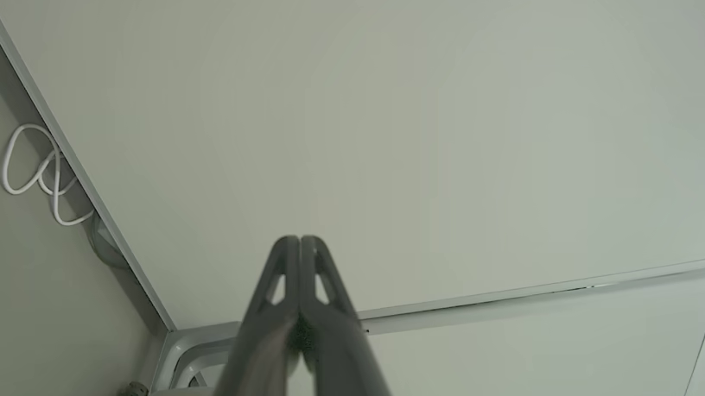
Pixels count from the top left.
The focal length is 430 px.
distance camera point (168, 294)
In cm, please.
Somewhere near 88.3cm.

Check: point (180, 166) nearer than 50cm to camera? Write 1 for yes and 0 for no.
0

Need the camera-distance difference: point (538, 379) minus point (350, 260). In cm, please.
20.8cm more distance.

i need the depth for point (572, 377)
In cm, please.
Estimated at 106.3cm.

